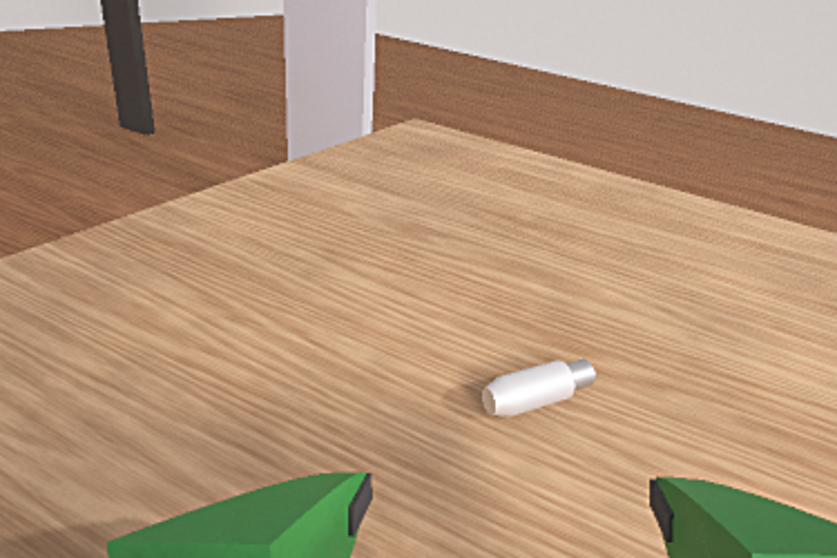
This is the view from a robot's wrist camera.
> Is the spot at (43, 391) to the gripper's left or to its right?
left
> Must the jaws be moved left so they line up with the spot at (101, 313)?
yes
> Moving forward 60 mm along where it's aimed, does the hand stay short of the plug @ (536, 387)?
yes
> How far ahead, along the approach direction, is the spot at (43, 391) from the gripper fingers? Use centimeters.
6.9 cm
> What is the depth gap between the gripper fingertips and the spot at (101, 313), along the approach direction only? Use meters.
0.113 m
